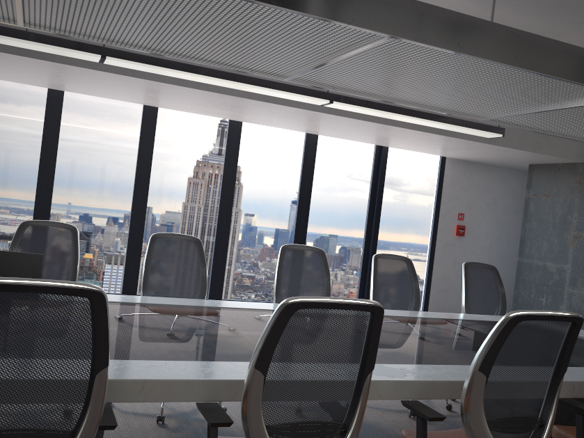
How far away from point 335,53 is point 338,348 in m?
1.77

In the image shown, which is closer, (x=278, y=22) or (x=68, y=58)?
(x=278, y=22)

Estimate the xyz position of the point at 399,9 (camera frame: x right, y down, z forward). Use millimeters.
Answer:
(499, -975, 2870)

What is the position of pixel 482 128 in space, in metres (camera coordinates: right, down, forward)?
(1.93, -0.92, 6.26)

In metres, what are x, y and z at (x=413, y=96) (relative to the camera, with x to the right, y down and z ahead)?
(0.83, -0.84, 4.24)

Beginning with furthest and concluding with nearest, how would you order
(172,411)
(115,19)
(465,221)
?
(465,221), (172,411), (115,19)

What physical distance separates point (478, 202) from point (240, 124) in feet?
13.5

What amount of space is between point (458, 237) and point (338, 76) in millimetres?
6440

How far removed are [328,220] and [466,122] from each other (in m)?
3.23

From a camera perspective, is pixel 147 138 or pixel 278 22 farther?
pixel 147 138

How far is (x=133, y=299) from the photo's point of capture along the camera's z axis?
13.0 ft

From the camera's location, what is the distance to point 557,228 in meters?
8.55

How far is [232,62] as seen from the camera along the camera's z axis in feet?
12.6

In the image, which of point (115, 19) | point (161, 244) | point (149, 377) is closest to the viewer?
point (149, 377)

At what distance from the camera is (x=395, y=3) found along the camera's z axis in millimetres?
2860

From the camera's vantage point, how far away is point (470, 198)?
32.3 feet

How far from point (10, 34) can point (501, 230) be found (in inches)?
315

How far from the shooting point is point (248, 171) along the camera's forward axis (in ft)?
27.9

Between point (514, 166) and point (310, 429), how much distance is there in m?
8.32

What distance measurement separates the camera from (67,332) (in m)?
1.86

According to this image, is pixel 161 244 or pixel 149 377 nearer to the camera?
pixel 149 377

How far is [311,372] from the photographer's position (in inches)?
87.8

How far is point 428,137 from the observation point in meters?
7.64
